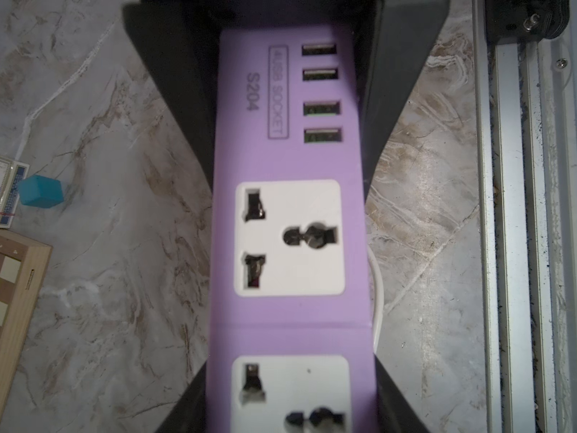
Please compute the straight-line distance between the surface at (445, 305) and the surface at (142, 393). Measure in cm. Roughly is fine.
36
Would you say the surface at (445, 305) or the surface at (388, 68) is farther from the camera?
surface at (445, 305)
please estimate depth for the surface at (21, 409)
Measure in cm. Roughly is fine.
31
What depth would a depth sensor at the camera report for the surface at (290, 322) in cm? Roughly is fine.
7
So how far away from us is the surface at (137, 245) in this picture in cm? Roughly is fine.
31
